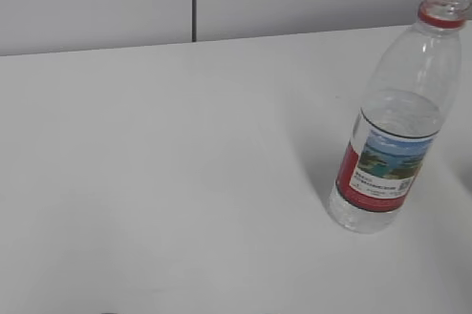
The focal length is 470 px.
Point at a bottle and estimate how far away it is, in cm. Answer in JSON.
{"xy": [393, 124], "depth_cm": 35.8}
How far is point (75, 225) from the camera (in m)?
0.457
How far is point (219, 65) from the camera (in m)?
0.648
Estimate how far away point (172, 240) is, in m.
0.444
